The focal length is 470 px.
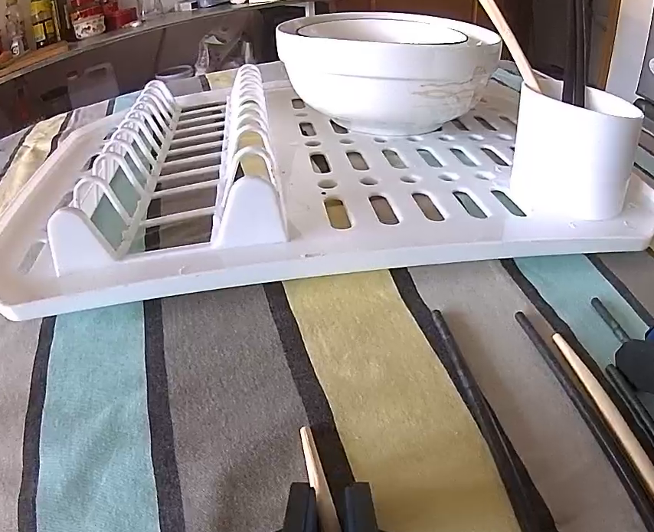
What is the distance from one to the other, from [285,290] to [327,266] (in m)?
0.022

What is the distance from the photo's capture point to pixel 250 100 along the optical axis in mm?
313

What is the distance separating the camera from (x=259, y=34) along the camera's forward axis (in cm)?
153.1

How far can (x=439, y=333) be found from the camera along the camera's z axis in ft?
0.565

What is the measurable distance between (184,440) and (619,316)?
184 millimetres

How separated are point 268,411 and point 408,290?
7.9 centimetres

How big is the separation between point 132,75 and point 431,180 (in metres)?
1.487

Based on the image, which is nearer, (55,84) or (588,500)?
(588,500)

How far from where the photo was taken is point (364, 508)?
0.096 metres

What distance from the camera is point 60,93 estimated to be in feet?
4.140

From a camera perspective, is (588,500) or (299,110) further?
(299,110)

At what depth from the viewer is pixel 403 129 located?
309 mm

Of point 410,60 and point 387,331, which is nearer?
point 387,331

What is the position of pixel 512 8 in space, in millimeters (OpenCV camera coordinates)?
(1211, -1833, 2709)

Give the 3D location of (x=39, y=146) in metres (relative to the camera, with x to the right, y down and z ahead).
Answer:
(-0.281, -0.136, 0.399)

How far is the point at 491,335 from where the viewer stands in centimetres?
17.2

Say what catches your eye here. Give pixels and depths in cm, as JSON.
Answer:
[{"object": "pale wooden chopstick", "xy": [314, 460], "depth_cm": 13.0}]

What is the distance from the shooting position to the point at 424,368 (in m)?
0.159
